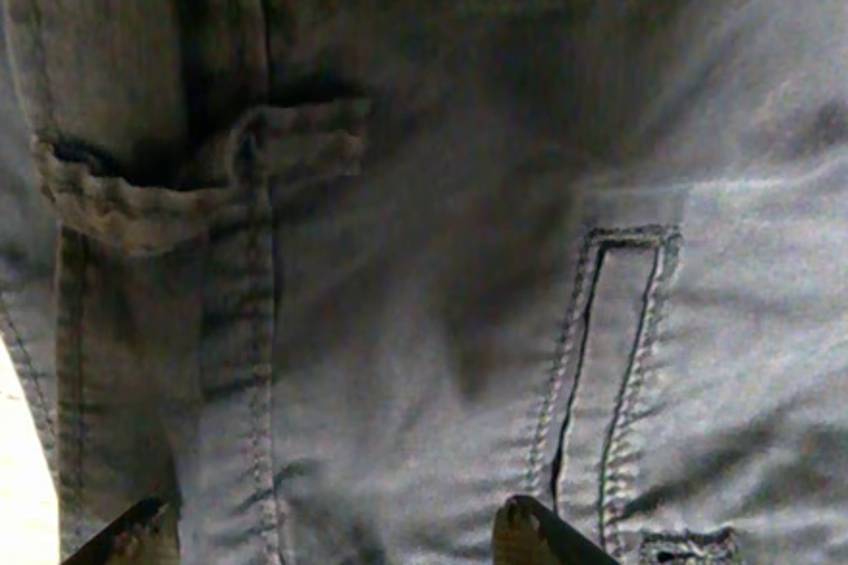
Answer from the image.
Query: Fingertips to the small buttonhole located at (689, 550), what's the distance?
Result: around 4.4 inches
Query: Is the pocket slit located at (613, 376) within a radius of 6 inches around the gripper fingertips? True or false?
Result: true
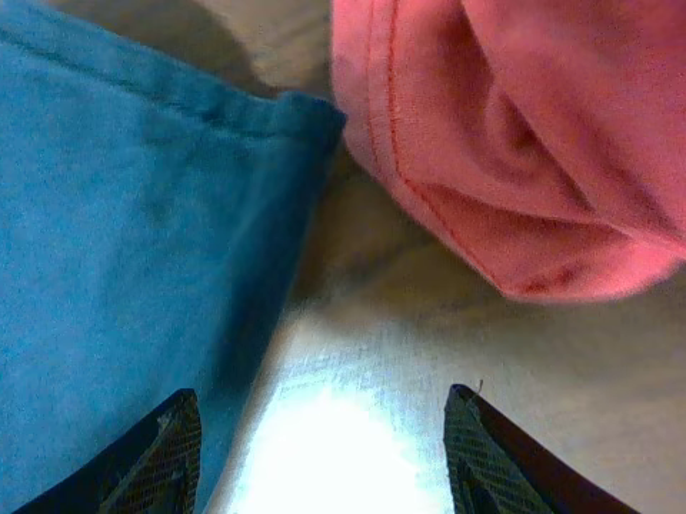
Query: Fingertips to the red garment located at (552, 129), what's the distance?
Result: around 3.0 inches
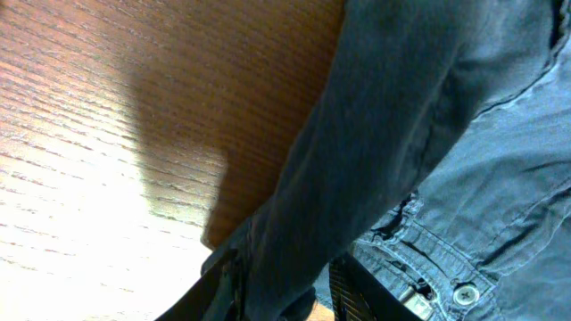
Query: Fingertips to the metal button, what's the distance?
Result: around 5.2 inches
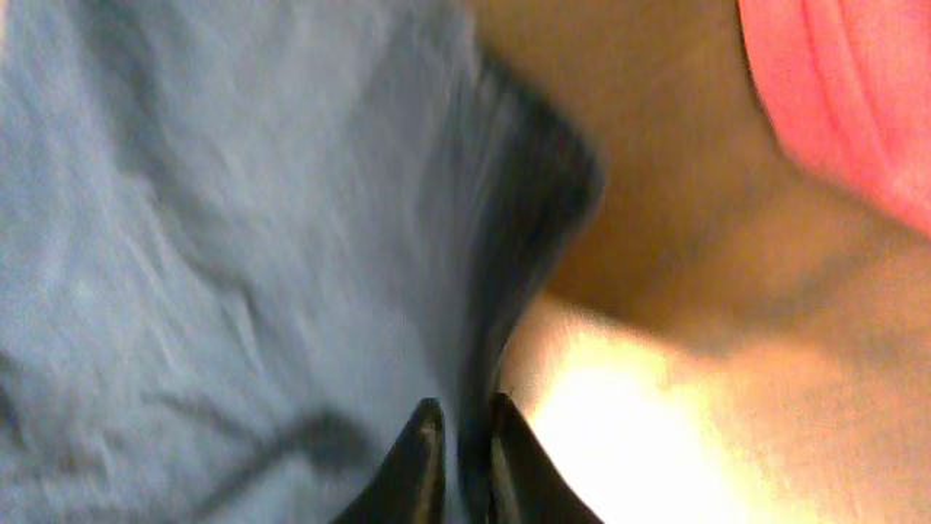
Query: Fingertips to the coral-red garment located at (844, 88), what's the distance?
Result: around 4.3 inches
